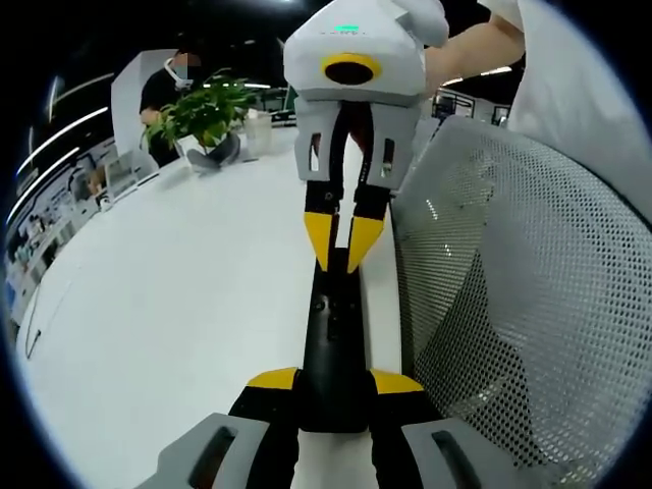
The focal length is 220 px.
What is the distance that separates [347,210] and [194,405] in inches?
10.70

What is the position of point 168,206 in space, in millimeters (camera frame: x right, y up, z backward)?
(-353, 122, -340)

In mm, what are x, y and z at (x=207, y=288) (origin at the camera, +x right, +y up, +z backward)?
(-122, -23, -177)

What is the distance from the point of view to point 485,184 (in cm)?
16.7

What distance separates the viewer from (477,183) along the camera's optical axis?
17.7 centimetres

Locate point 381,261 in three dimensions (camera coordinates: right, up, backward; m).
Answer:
(0.043, 0.003, -0.202)

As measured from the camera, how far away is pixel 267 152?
0.58 m

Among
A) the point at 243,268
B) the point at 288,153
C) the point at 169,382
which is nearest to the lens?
the point at 169,382

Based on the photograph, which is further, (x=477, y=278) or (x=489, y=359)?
(x=477, y=278)

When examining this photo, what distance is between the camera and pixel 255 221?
0.27 metres

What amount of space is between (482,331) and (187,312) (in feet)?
0.81

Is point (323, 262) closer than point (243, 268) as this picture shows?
Yes

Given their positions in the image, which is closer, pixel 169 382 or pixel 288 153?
pixel 169 382

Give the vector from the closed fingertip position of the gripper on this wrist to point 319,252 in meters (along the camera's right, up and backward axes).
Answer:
(-0.010, 0.059, -0.030)

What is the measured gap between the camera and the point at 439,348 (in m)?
0.15

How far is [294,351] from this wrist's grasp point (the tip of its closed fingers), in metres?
0.03

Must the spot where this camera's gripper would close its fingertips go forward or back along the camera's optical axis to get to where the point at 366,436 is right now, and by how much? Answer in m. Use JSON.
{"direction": "back", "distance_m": 0.032}

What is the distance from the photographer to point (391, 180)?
0.411 ft

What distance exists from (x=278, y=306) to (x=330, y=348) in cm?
6.3

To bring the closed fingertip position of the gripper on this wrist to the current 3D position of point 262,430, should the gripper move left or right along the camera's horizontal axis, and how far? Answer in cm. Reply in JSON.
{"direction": "left", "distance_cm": 2.1}

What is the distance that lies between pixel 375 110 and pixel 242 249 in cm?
18.8

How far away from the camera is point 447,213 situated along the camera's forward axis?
205 millimetres

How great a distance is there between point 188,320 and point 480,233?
0.885 feet

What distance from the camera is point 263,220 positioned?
10.45 inches

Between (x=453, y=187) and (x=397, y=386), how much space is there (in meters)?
0.21

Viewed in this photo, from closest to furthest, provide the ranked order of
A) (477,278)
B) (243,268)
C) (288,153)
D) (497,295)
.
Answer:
(497,295)
(477,278)
(243,268)
(288,153)

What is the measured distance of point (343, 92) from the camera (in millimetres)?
94
